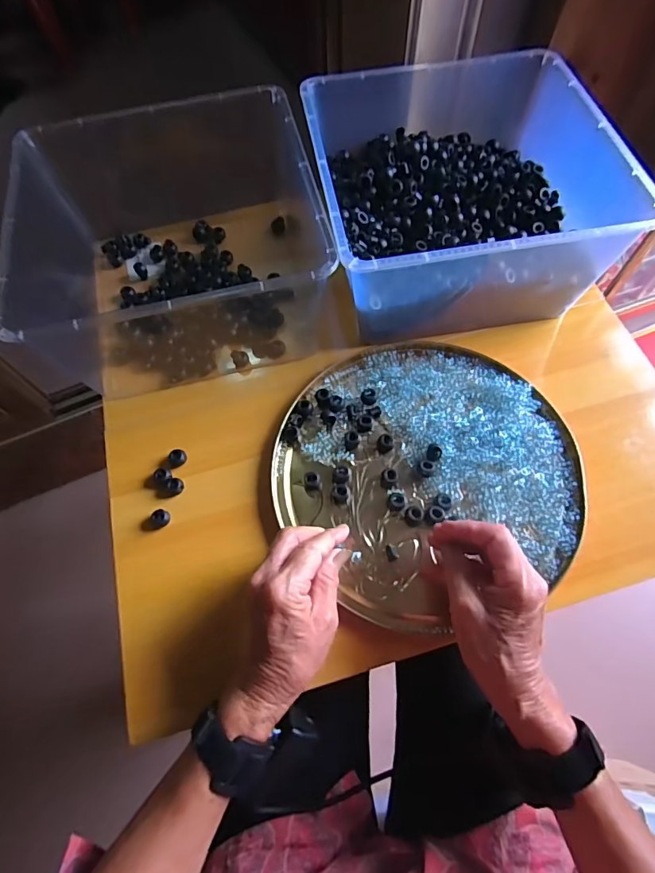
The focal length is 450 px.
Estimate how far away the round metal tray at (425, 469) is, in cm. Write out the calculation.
Opposite edges: (271, 492), (586, 492)
Real span: about 31.9 cm
Span in pixels = 586 - 271 = 315 px
Distance from the camera = focal length * real span / span in pixels = 450 * 31.9 / 315 = 45.6 cm
